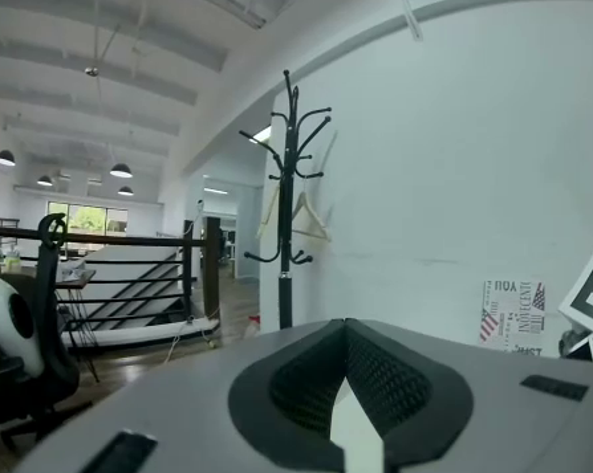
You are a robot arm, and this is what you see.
Estimate the camera's range to the black coat stand at 288,208. [inches] -> 29.1 in
How far does the spot at 276,172 lie from the point of view of this shot in inches? -> 47.0 in
The spot at 427,45 and the spot at 171,174: which is further from the camera? -> The spot at 171,174
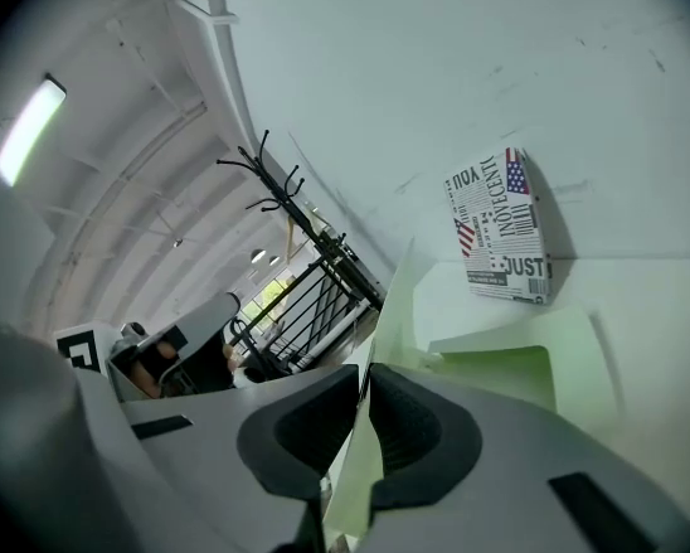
Estimate the camera's range to the spot at 364,231. [inches] -> 39.9 in
How far does the box at 501,227 lie from the point of view of this shot in inches? -> 10.2 in
The spot at 467,141 and the spot at 533,185: which is further from the camera? -> The spot at 467,141
